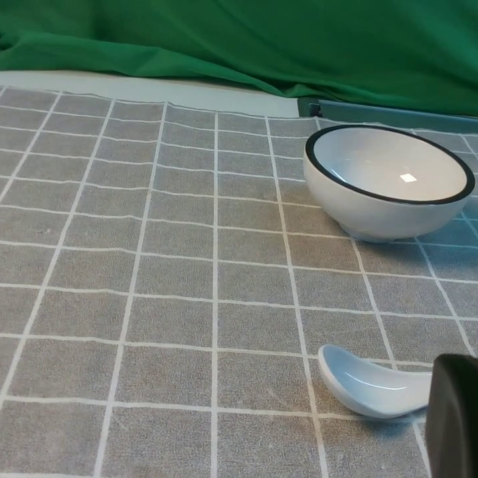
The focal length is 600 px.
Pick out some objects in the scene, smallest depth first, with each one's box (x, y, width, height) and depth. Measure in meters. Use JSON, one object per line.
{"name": "white spoon", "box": [318, 345, 114, 74], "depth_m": 0.285}
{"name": "white bowl", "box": [303, 125, 172, 117], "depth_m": 0.438}

